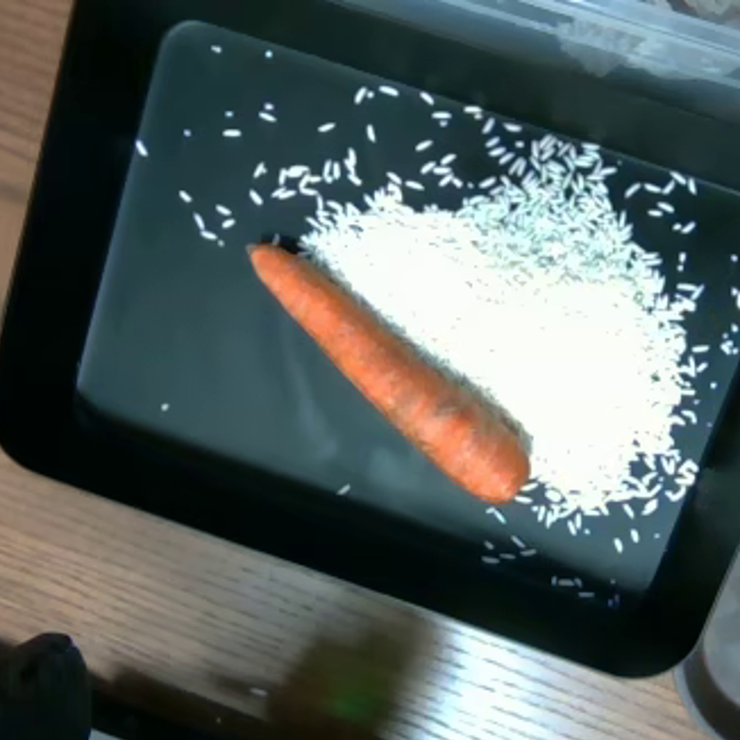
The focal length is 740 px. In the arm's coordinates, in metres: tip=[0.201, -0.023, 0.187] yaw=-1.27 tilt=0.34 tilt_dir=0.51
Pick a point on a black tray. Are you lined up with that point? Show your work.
Black tray: at (180, 461)
Where the gripper would land: (462, 445)
Gap right in the picture ~ -0.117 m
Gap up in the picture ~ -0.015 m
Picture right, in the arm's axes = (cos(yaw), sin(yaw)) = (cos(-1.27), sin(-1.27)) = (0.296, -0.955)
Picture up, in the arm's axes = (-sin(yaw), cos(yaw)) = (0.955, 0.296)
Move = gap right * picture right + gap up * picture up = -0.117 * (0.296, -0.955) + (-0.015) * (0.955, 0.296) = (-0.049, 0.107) m
Goal = tip + move = (0.201, -0.023) + (-0.049, 0.107) = (0.152, 0.084) m
Length of the move = sqrt((-0.049)**2 + 0.107**2) = 0.118 m
Lined up (within 0.02 m)? 0.118 >= 0.02, so no
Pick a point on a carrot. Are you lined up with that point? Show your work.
Carrot: at (452, 427)
Where the gripper would land: (462, 445)
Gap right in the picture ~ -0.003 m
Gap up in the picture ~ 0.006 m
Picture right, in the arm's axes = (cos(yaw), sin(yaw)) = (cos(-1.27), sin(-1.27)) = (0.296, -0.955)
Picture up, in the arm's axes = (-sin(yaw), cos(yaw)) = (0.955, 0.296)
Move = gap right * picture right + gap up * picture up = -0.003 * (0.296, -0.955) + 0.006 * (0.955, 0.296) = (0.005, 0.005) m
Goal = tip + move = (0.201, -0.023) + (0.005, 0.005) = (0.206, -0.018) m
Length of the move = sqrt(0.005**2 + 0.005**2) = 0.007 m
Lined up (within 0.02 m)? 0.007 < 0.02, so yes
